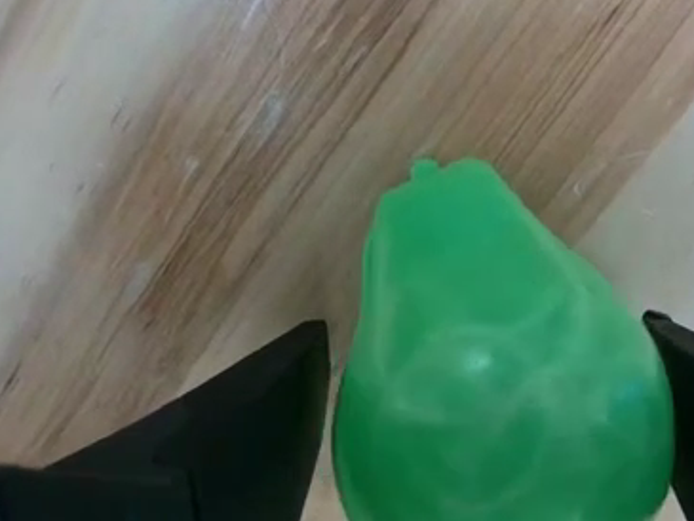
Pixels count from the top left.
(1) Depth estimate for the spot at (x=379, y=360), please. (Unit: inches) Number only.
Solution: 3
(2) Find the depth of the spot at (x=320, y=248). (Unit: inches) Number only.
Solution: 4
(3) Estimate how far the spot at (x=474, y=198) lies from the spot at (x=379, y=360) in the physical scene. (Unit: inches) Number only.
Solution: 1
